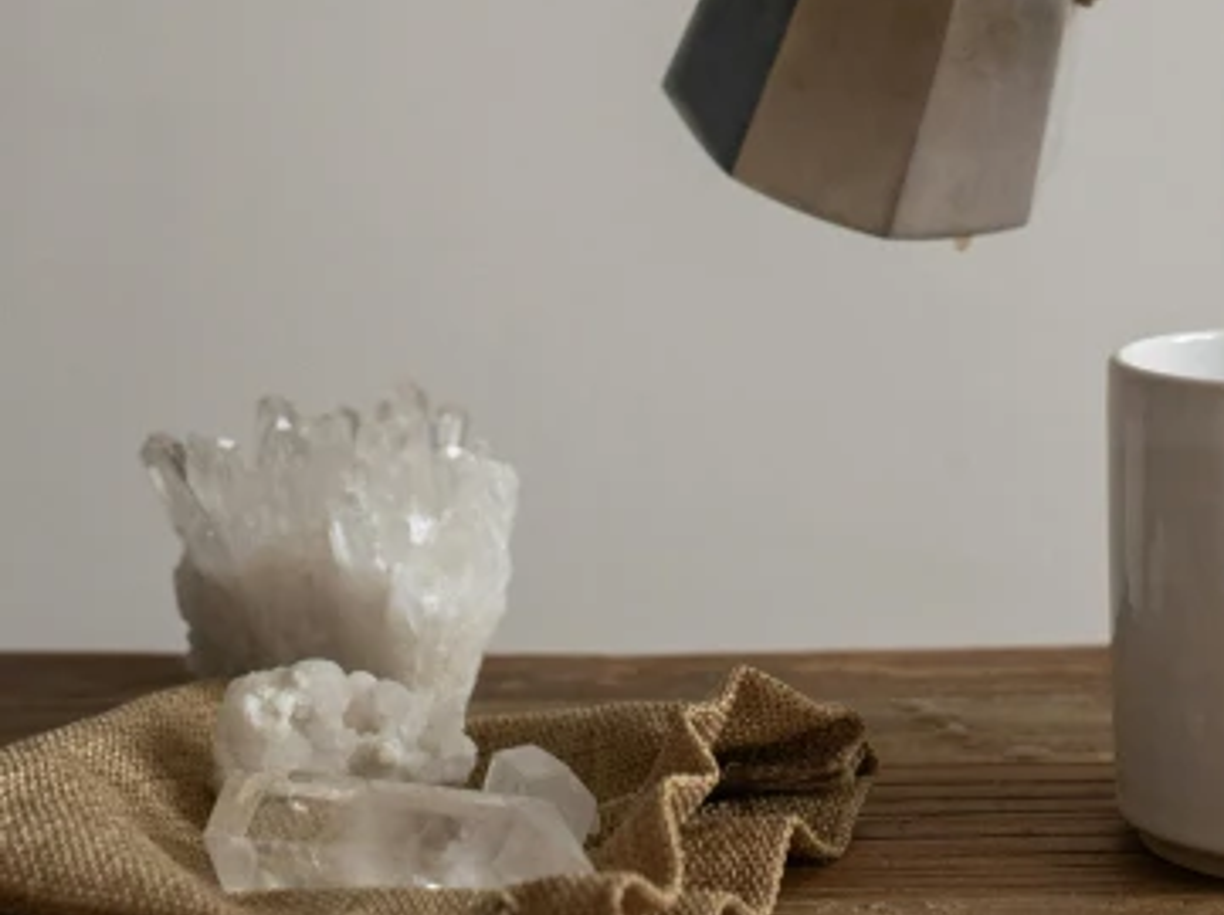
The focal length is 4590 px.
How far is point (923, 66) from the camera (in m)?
0.88
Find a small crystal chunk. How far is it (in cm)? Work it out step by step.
Position in the image: (381, 835)
Opposite edges: (208, 831), (581, 848)
Size in the image = sqrt((581 - 208)**2 + (848 - 831)**2) = 373 px
Physical size ~ 7.0 cm
Depth = focal length * physical size / size in the image = 4590 * 7.0 / 373 = 86.1 cm
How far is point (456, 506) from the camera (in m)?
0.97
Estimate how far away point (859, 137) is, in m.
0.89
